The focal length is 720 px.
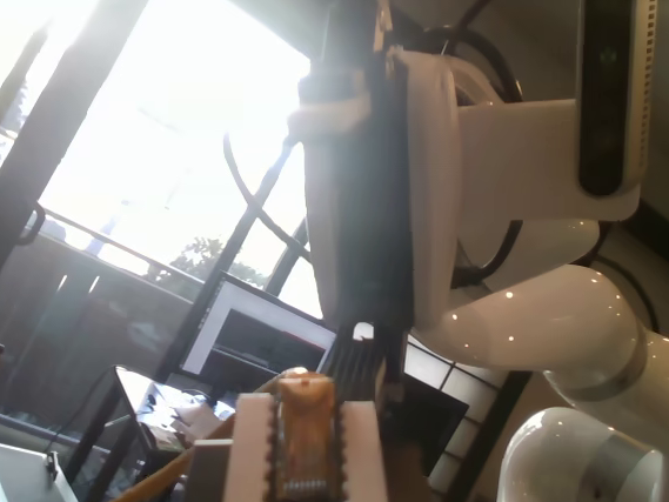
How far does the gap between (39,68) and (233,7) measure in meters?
0.689

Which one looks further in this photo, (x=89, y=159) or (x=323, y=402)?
(x=89, y=159)

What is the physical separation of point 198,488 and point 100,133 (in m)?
2.446

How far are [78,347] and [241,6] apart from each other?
129.1 centimetres

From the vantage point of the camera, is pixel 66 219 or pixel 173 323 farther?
pixel 173 323

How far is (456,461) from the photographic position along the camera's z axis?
3009mm

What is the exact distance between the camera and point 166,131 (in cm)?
249.0

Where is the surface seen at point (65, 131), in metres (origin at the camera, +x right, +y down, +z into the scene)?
(-0.802, -0.357, 2.137)

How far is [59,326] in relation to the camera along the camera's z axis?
96.62 inches

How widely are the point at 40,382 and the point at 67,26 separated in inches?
46.65

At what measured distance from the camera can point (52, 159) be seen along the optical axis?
2134 millimetres

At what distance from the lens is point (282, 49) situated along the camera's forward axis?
8.488 ft

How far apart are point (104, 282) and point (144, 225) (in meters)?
0.243

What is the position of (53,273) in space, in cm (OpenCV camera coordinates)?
(-94.8, 7.5, 241.5)

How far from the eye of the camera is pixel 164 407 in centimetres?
188.3

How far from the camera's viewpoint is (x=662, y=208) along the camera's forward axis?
3.486 m

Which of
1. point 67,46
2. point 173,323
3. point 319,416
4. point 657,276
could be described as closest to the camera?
point 319,416

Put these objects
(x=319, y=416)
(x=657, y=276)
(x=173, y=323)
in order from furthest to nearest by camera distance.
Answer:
1. (x=657, y=276)
2. (x=173, y=323)
3. (x=319, y=416)

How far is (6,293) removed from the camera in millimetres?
2364

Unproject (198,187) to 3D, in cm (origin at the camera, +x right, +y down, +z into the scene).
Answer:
(-49.3, -22.9, 258.3)

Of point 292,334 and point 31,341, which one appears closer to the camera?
point 292,334

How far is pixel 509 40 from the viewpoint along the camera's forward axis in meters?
2.841

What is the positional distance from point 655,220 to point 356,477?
12.345 ft
